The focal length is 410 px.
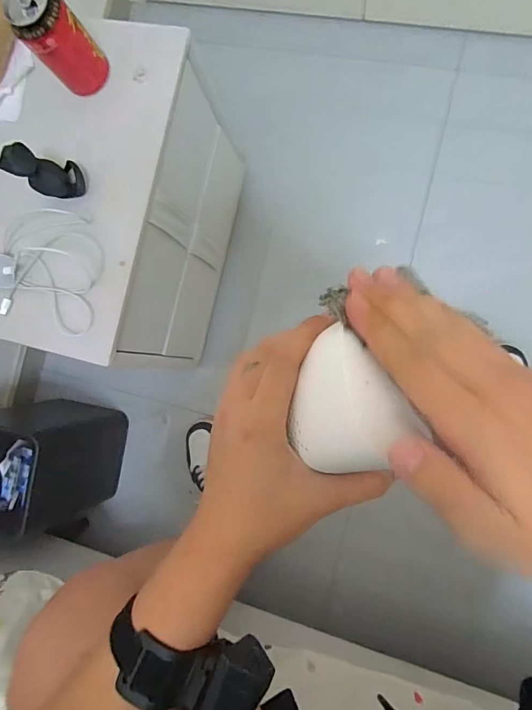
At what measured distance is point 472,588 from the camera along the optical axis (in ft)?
2.596

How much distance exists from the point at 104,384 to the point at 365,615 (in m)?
0.712

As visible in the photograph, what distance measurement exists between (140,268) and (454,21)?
1257mm

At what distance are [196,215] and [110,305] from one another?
252 mm

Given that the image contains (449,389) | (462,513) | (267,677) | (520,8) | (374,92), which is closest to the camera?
(462,513)

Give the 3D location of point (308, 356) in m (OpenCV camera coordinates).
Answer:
(0.027, 0.000, 0.257)

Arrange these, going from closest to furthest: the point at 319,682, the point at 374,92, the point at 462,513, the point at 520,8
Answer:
the point at 462,513, the point at 319,682, the point at 374,92, the point at 520,8

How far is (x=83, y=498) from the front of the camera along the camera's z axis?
82.9 cm

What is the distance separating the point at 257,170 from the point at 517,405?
781 mm

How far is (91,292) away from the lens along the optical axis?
20.50 inches

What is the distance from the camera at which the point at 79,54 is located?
0.489m

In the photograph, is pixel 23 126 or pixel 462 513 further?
pixel 23 126

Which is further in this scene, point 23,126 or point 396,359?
point 23,126

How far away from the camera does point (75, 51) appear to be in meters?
0.485

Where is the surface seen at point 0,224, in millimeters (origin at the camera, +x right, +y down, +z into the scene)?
(-358, -176, 551)

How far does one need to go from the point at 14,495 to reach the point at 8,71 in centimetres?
66.2

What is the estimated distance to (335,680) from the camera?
23.11 inches

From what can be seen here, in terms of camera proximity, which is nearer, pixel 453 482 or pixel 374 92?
pixel 453 482

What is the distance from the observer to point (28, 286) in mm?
546

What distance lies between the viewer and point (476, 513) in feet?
0.586

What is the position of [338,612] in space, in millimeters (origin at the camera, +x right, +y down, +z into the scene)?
(145, 514, 822)

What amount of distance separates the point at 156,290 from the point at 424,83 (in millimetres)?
667

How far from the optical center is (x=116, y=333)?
527mm
